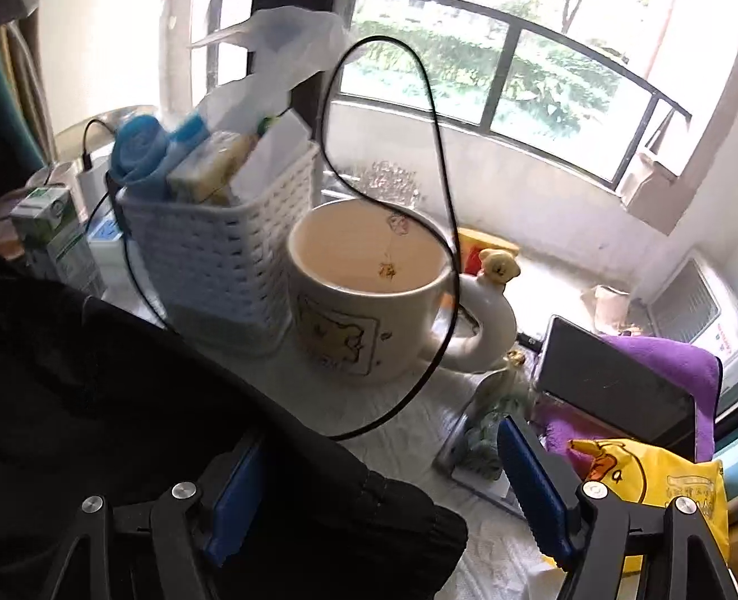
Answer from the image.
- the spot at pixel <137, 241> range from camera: 17.4 cm
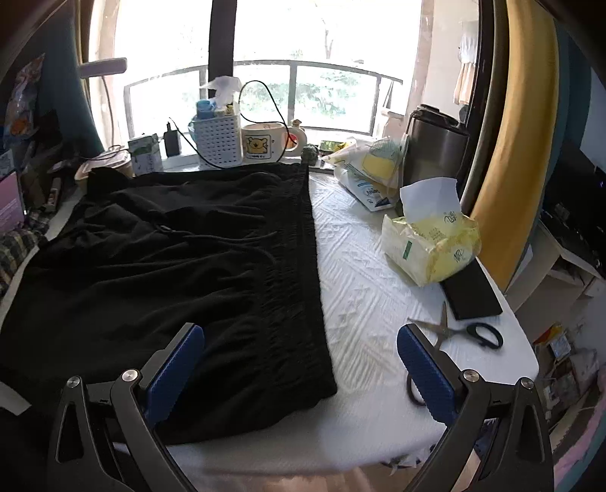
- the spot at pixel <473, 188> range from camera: 51.3 cm
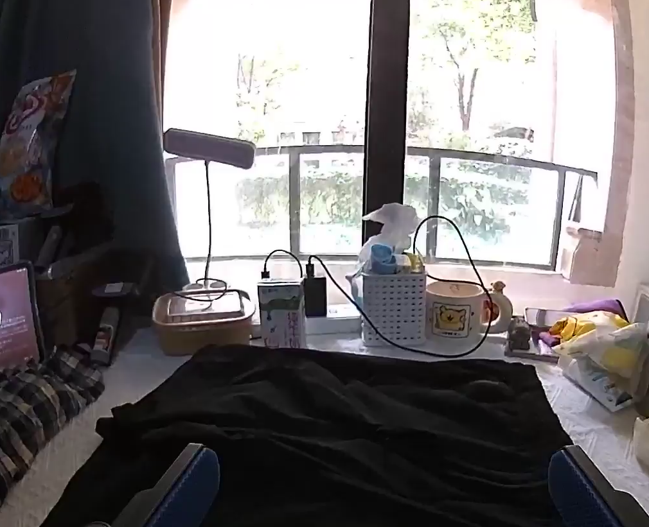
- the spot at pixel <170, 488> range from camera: 8.3 cm
